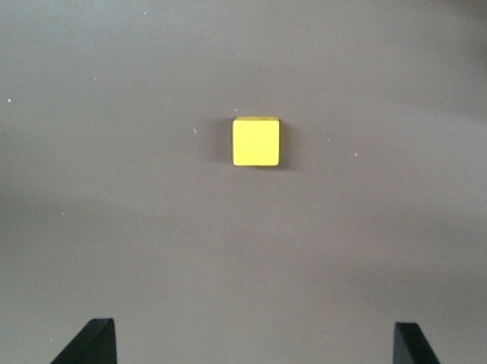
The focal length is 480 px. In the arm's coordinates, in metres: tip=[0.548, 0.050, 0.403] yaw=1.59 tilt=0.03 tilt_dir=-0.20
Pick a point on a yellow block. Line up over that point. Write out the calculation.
Yellow block: pixel (256, 143)
Spot straight below the gripper: (280, 163)
Gap right in the picture ≈ -0.024 m
Gap up in the picture ≈ 0.029 m
Picture right, in the arm's axes = (cos(yaw), sin(yaw)) = (cos(1.59), sin(1.59)) = (-0.019, 1.000)
Picture up, in the arm's axes = (-sin(yaw), cos(yaw)) = (-1.000, -0.019)
Move = gap right × picture right + gap up × picture up = -0.024 × (-0.019, 1.000) + 0.029 × (-1.000, -0.019) = (-0.029, -0.025) m
Target = tip + move = (0.548, 0.050) + (-0.029, -0.025) = (0.519, 0.025) m
Distance to move = √((-0.029)² + (-0.025)²) = 0.038 m
Lined up before moving (within 0.02 m)? 0.038 ≥ 0.02, so no
